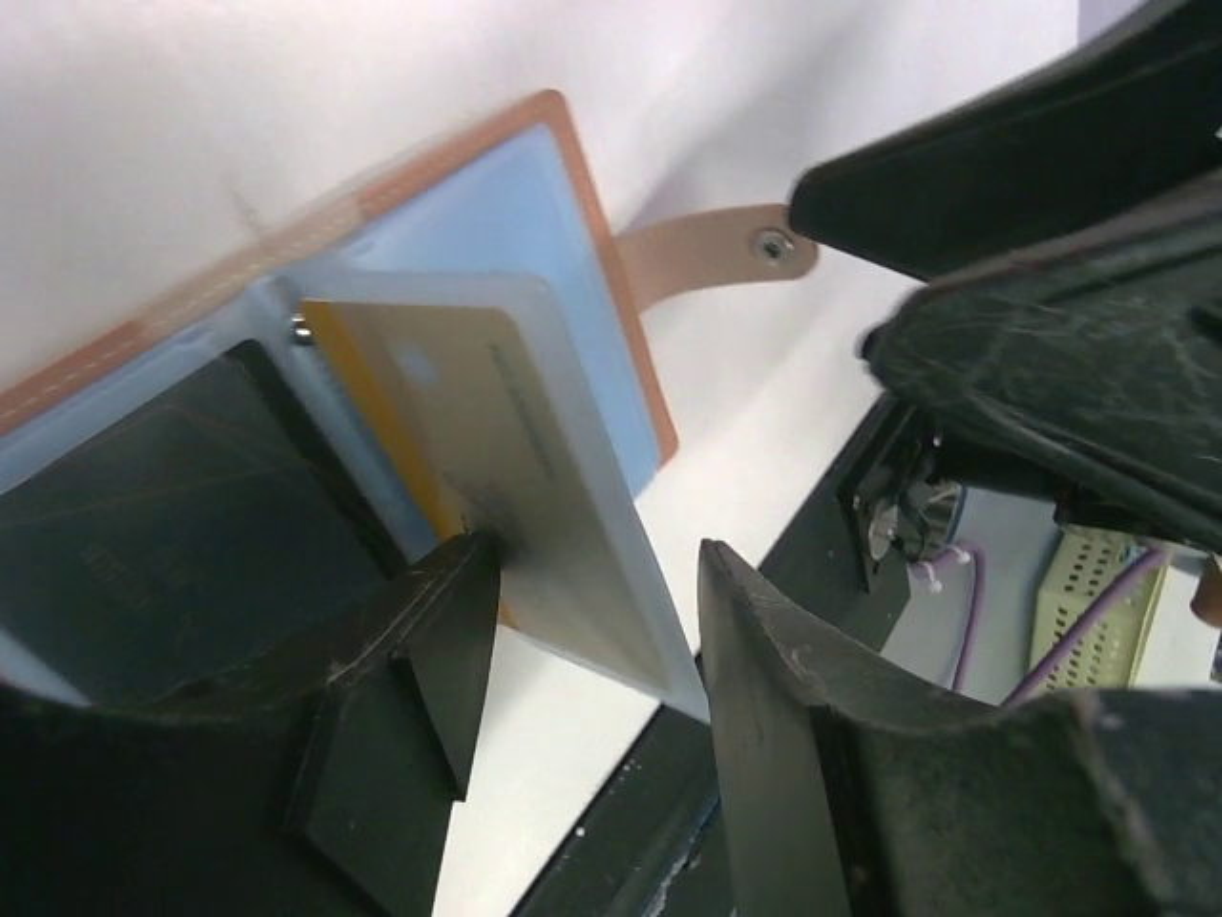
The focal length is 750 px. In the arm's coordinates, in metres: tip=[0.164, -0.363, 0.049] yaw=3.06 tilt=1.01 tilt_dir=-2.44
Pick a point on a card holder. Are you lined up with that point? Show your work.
Card holder: at (552, 211)
Where the gripper would land, going straight down: (495, 513)
Error right in the image ≈ 0.020 m
Error up in the image ≈ 0.067 m
Image right, in the arm's axes = (cos(yaw), sin(yaw)) = (cos(3.06), sin(3.06)) = (-0.997, 0.082)
Image up, in the arm's axes = (-sin(yaw), cos(yaw)) = (-0.082, -0.997)
Move = error right · image right + error up · image up = 0.020 · (-0.997, 0.082) + 0.067 · (-0.082, -0.997) = (-0.025, -0.065) m
New position = tip + move = (0.164, -0.363) + (-0.025, -0.065) = (0.139, -0.428) m
Length of the move = √((-0.025)² + (-0.065)²) = 0.070 m
Lined up (within 0.02 m)? 0.070 ≥ 0.02, so no
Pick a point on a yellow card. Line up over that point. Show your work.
Yellow card: at (489, 428)
Where the gripper would land, going straight down: (495, 513)
Error right in the image ≈ -0.018 m
Error up in the image ≈ 0.026 m
Image right, in the arm's axes = (cos(yaw), sin(yaw)) = (cos(3.06), sin(3.06)) = (-0.997, 0.082)
Image up, in the arm's axes = (-sin(yaw), cos(yaw)) = (-0.082, -0.997)
Move = error right · image right + error up · image up = -0.018 · (-0.997, 0.082) + 0.026 · (-0.082, -0.997) = (0.016, -0.027) m
New position = tip + move = (0.164, -0.363) + (0.016, -0.027) = (0.180, -0.390) m
Length of the move = √(0.016² + (-0.027)²) = 0.031 m
Lined up to begin with (within 0.02 m)? 0.031 ≥ 0.02, so no
